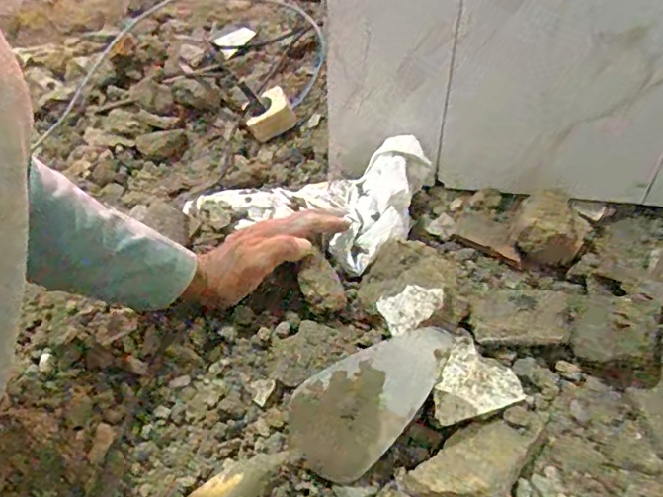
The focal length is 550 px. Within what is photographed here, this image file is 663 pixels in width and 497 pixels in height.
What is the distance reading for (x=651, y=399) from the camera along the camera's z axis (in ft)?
1.75

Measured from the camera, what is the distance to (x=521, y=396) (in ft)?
1.71

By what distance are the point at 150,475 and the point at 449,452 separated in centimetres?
25.8

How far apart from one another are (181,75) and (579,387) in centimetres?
69.3

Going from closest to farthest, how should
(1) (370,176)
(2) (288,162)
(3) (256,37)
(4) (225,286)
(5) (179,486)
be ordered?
(5) (179,486)
(4) (225,286)
(1) (370,176)
(2) (288,162)
(3) (256,37)

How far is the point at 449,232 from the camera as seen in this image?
696mm

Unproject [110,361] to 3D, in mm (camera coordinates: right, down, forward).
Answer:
(-217, 110, 527)

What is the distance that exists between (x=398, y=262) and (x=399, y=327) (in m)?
0.08

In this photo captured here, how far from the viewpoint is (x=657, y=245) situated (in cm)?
69.6

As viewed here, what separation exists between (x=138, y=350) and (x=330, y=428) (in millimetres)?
204

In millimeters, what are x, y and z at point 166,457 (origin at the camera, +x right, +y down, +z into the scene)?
(-148, 187, 483)

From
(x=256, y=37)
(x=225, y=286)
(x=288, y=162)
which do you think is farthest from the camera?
(x=256, y=37)

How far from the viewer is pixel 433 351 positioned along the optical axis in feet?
1.53

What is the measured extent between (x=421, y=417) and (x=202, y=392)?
204 mm

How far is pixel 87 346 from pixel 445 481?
35.3 cm

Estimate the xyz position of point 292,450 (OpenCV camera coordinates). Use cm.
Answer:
(-3.4, 17.4, 47.7)

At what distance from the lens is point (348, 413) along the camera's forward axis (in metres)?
0.47

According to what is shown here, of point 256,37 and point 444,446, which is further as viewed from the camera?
point 256,37

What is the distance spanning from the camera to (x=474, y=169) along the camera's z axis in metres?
0.92

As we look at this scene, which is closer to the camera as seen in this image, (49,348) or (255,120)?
(49,348)

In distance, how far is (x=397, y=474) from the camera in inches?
18.24

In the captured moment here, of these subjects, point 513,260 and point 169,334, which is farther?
point 513,260

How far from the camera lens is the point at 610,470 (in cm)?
50.0
